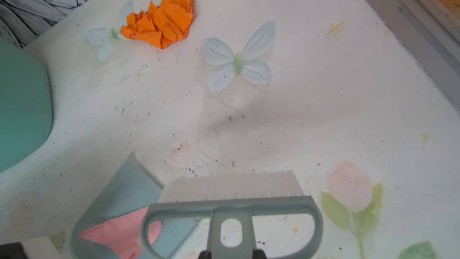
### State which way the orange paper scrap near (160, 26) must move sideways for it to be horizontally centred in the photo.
Right.

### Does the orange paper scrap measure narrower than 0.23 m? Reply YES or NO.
YES.

